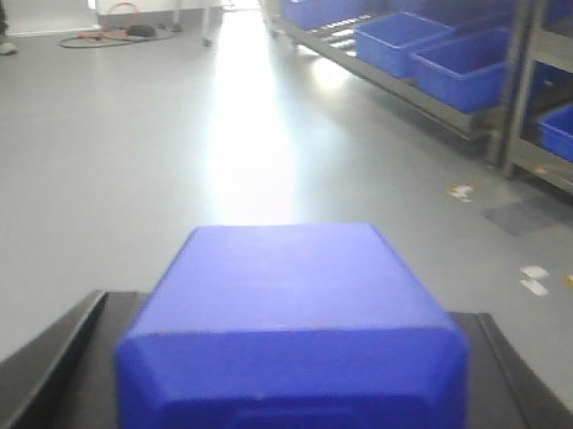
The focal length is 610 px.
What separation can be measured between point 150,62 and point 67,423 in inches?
140.45

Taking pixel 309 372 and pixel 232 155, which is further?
pixel 232 155

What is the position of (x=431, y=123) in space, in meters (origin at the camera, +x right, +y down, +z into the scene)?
(0.648, -0.406, 2.739)

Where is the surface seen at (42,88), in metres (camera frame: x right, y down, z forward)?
(-1.217, -0.633, 3.045)

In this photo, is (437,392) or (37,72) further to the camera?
(37,72)

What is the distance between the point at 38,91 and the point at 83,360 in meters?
3.21

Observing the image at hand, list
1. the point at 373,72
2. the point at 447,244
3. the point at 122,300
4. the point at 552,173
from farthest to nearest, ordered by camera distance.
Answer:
the point at 373,72 → the point at 552,173 → the point at 447,244 → the point at 122,300

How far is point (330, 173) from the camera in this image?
232.8 centimetres

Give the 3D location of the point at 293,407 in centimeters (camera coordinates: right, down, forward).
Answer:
(0.1, 2.2, 6.9)

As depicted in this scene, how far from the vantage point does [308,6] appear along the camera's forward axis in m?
3.34

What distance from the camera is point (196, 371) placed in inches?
2.82

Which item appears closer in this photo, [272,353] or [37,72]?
[272,353]

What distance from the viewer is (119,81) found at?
315.6 cm

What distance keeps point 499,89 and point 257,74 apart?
1400 mm

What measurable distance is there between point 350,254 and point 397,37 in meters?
2.85

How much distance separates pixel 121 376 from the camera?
0.244 feet

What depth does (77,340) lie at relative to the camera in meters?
0.09

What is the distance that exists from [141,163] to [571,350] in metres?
1.61

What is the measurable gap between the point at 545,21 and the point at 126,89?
1954mm

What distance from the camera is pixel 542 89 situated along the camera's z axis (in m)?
2.32

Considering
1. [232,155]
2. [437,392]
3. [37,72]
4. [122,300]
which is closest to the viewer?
[437,392]

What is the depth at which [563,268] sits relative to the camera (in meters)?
1.84

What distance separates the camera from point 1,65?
131.67 inches
